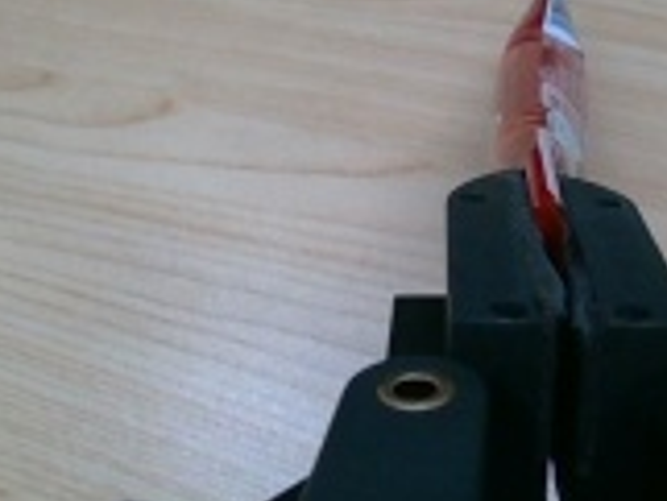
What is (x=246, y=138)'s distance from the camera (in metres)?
0.21

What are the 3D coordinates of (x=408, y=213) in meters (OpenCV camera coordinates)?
(0.017, -0.008, 0.197)

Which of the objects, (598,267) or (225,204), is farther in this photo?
(225,204)

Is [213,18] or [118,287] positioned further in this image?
[213,18]

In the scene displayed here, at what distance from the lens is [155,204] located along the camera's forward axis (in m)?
0.20

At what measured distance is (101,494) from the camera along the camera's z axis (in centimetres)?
16.5

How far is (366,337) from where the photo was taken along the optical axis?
17.8cm

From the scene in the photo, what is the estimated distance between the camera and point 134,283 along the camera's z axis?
0.19 metres

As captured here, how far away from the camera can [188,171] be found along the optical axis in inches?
8.27

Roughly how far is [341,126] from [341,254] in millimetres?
38

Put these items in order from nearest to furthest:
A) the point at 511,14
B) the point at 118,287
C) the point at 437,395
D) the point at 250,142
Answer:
the point at 437,395
the point at 118,287
the point at 250,142
the point at 511,14

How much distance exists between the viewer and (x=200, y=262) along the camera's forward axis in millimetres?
194

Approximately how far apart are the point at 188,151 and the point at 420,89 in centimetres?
5.7

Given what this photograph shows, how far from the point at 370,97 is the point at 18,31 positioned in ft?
0.32

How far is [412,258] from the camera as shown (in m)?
0.19

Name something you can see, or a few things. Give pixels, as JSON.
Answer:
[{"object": "thin red sachet", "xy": [540, 101]}]

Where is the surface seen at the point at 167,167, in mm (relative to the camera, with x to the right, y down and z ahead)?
(-37, -19, 211)

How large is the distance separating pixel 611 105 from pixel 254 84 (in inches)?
3.44
